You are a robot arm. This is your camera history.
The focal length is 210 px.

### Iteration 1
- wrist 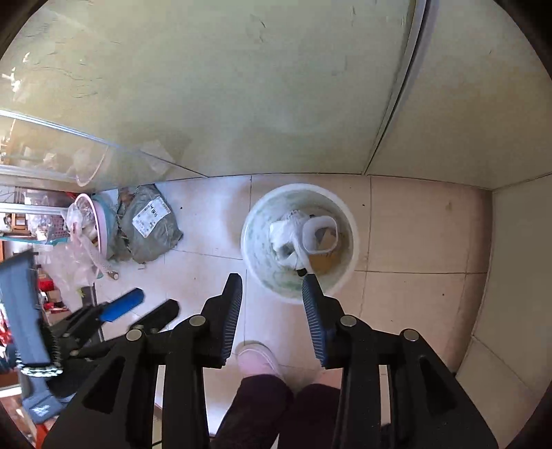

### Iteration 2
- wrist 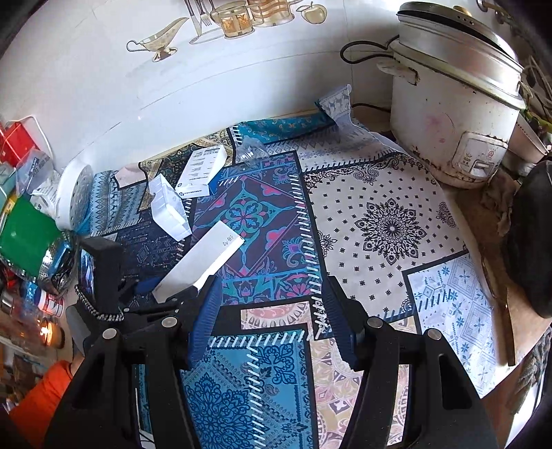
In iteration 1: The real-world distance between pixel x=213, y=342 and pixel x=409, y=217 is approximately 41 cm.
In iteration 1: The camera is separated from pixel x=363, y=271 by 38 cm.
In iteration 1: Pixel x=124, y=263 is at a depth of 61 cm.
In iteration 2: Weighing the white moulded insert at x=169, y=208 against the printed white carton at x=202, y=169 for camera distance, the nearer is the white moulded insert.
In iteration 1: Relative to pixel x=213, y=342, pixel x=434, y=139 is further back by 7 cm.
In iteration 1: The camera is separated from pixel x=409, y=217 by 35 cm.
